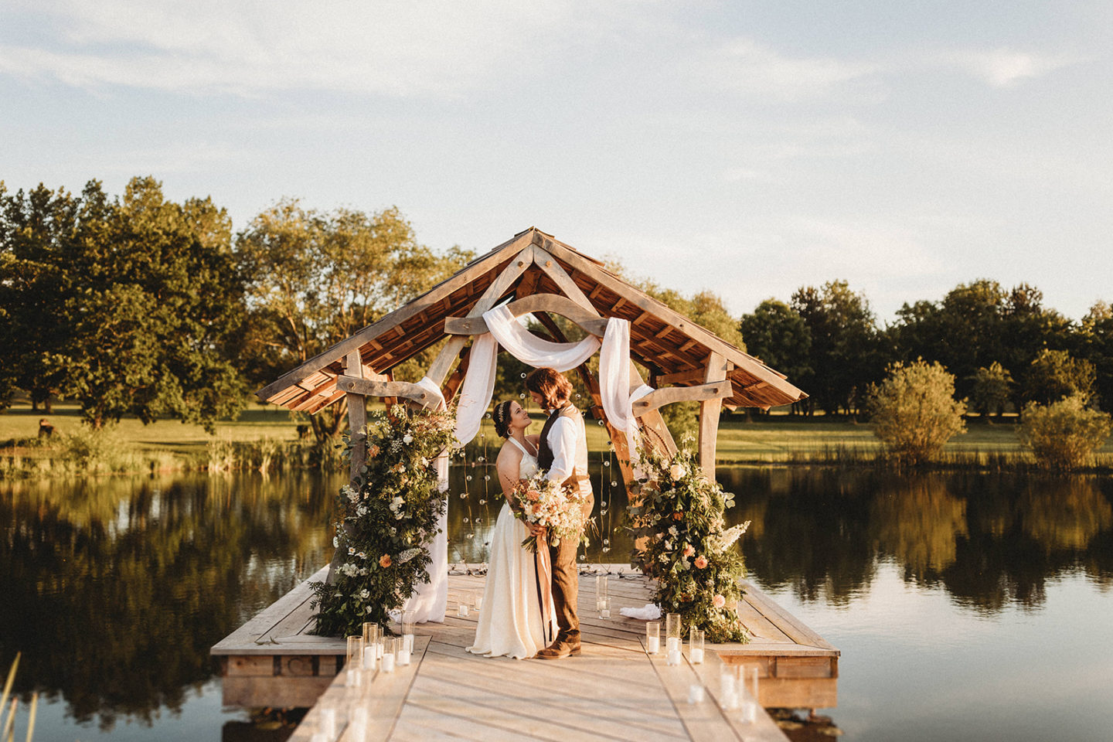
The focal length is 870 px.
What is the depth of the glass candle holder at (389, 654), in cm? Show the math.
Endpoints: (389, 636), (388, 672)
Physical size ≈ 26.0 cm
Size in pixels = sqrt((389 - 388)^2 + (672 - 636)^2) = 36 px
Distance from the camera = focal length * physical size / size in pixels = 870 * 26.0 / 36 = 628.3 cm
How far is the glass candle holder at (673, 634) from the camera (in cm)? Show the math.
Endpoints: (671, 613), (671, 647)
Physical size ≈ 26.4 cm
Size in pixels = 647 - 613 = 34 px
Distance from the camera = focal length * physical size / size in pixels = 870 * 26.4 / 34 = 675.5 cm
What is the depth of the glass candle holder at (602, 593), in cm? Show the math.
Endpoints: (600, 575), (602, 611)
Physical size ≈ 34.7 cm
Size in pixels = sqrt((602 - 600)^2 + (611 - 575)^2) = 36 px
Distance from the camera = focal length * physical size / size in pixels = 870 * 34.7 / 36 = 838.6 cm
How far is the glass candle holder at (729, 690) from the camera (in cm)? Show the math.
Endpoints: (730, 666), (729, 711)
Physical size ≈ 27.8 cm
Size in pixels = sqrt((730 - 729)^2 + (711 - 666)^2) = 45 px
Distance from the camera = focal length * physical size / size in pixels = 870 * 27.8 / 45 = 537.5 cm
